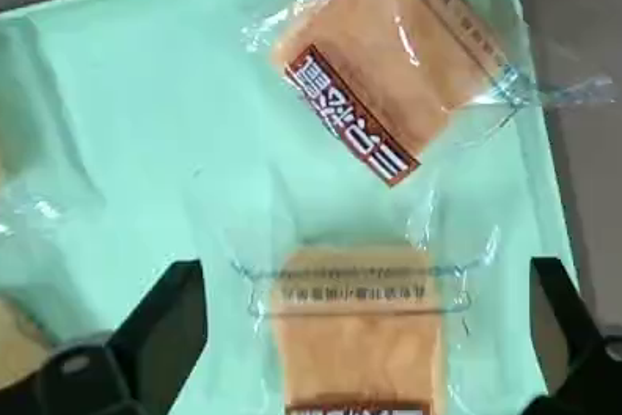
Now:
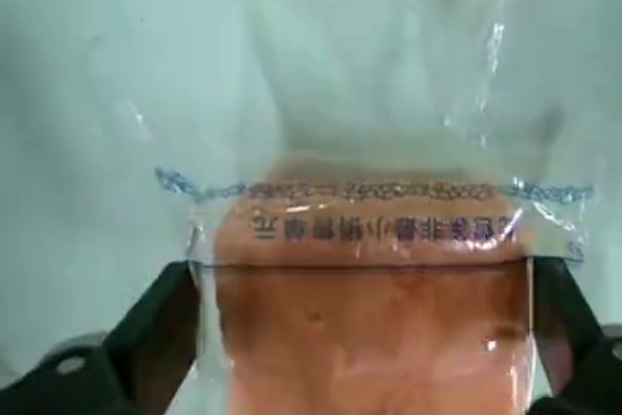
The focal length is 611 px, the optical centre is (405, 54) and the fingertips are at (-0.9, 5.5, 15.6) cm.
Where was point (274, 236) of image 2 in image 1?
[297, 300]
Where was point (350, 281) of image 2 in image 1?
[340, 320]
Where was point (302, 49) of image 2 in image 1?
[315, 183]
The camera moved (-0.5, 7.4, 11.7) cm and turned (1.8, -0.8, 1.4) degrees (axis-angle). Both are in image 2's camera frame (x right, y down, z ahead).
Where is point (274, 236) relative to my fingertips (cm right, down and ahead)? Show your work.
In image 1: (297, 300)
Lens distortion: small
Without the rotation = (297, 300) rotated by (-1.8, 0.8, -1.4) degrees = (311, 325)
Disparity in y = 325 - 236 = 89 px
Pixels from centre = 325 - 54 = 271 px
Depth = (focal length * move down - pixels from centre * move ahead) / disparity = (611 * 7.4 - 271 * 11.7) / 89 = (4521.4 - 3170.7) / 89 = 1350.7 / 89 = 15.2 cm
Right of the camera = (x - centre x) * depth / focal length = (274 - 405) * 15.2 / 611 = -3.3 cm
Down from the camera = (y - centre y) * depth / focal length = (236 - 54) * 15.2 / 611 = 4.5 cm
Offset = (right, down, depth) - fingertips = (-3.3, 4.5, 15.2) - (-0.9, 5.5, 15.6) = (-2.4, -1.0, -0.4) cm
Between the fingers? maybe
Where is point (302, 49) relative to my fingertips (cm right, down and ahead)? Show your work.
In image 1: (315, 183)
Lens distortion: small
Without the rotation = (315, 183) rotated by (-1.8, 0.8, -1.4) degrees = (327, 205)
Disparity in y = 205 - 49 = 156 px
Pixels from centre = 205 - 54 = 151 px
Depth = (focal length * move down - pixels from centre * move ahead) / disparity = (611 * 7.4 - 151 * 11.7) / 156 = (4521.4 - 1766.7) / 156 = 2754.7 / 156 = 17.7 cm
Right of the camera = (x - centre x) * depth / focal length = (302 - 405) * 17.7 / 611 = -3.0 cm
Down from the camera = (y - centre y) * depth / focal length = (49 - 54) * 17.7 / 611 = -0.1 cm
Offset = (right, down, depth) - fingertips = (-3.0, -0.1, 17.7) - (-0.9, 5.5, 15.6) = (-2.1, -5.6, 2.1) cm
Between the fingers? no
